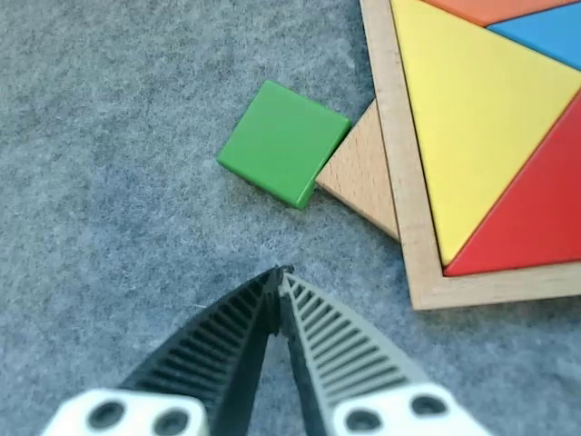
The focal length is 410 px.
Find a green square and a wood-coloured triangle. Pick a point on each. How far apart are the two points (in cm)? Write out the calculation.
Green square: at (283, 142), depth ≈ 14.5 cm
Wood-coloured triangle: at (360, 174), depth ≈ 13.8 cm
Offset across the image ≈ 2.9 cm
Depth offset = 14.5 - 13.8 = 0.7 cm
Straight-line distance = √(offset across the image² + depth offset²) = √(2.9² + 0.7²) = 3.0 cm
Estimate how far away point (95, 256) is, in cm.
17.0
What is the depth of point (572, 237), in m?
0.115
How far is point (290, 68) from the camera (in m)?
0.161
